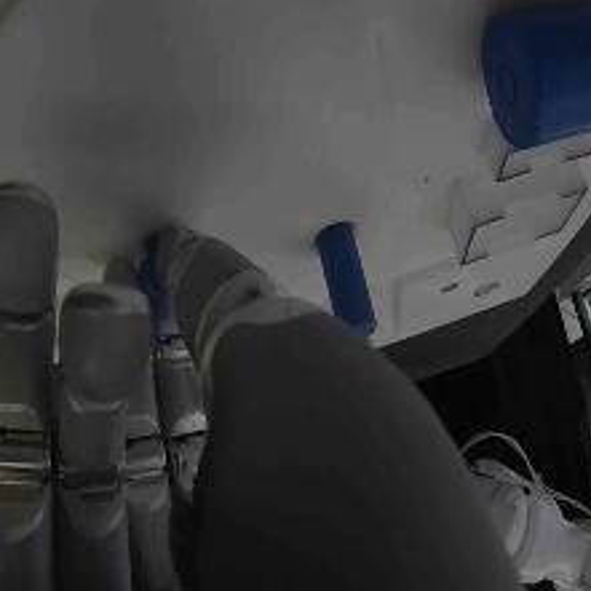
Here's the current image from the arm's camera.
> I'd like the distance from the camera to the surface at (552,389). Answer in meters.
Depth: 1.282 meters.
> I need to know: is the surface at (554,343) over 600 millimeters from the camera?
Yes
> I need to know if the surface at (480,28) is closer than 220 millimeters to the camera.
Yes
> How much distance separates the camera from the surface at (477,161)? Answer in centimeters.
Roughly 15.1 centimeters from the viewpoint.
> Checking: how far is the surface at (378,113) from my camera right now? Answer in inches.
Maybe 4.1 inches.
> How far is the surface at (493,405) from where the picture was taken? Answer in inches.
I'd say 54.3 inches.
